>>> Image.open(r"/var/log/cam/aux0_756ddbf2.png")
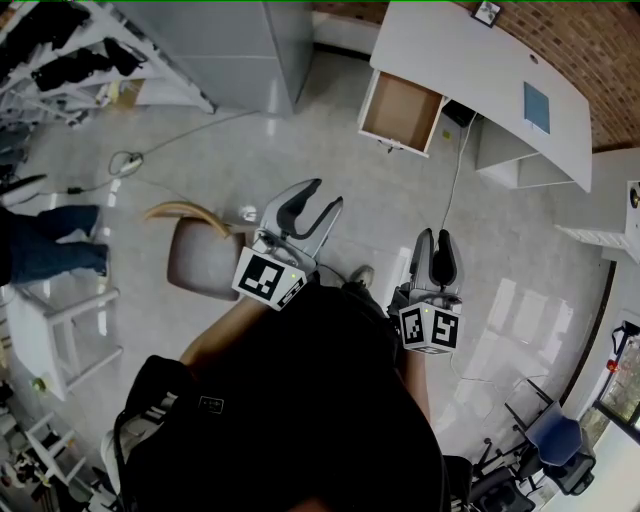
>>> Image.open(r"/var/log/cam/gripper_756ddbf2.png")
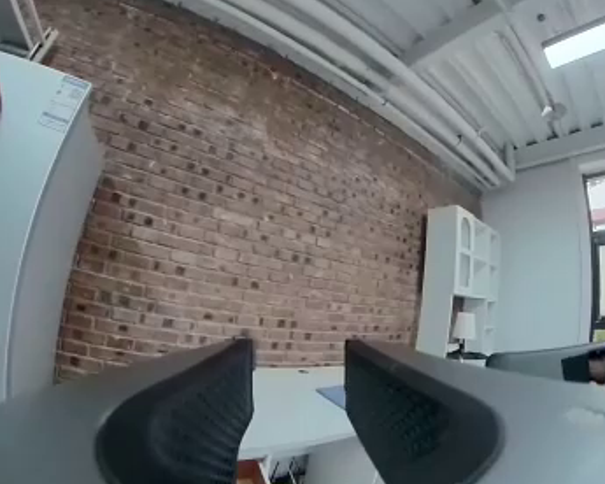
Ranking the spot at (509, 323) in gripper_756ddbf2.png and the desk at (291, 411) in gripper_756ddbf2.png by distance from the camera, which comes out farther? the spot at (509, 323) in gripper_756ddbf2.png
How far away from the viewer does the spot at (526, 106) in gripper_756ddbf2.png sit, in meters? 1.75 m
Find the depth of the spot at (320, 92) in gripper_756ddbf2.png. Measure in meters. 1.53 m
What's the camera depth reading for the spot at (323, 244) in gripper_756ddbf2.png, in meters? 1.48 m
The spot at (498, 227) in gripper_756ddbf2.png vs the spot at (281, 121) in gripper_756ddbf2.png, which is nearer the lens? the spot at (281, 121) in gripper_756ddbf2.png
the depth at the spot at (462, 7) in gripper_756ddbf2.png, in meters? 1.11 m
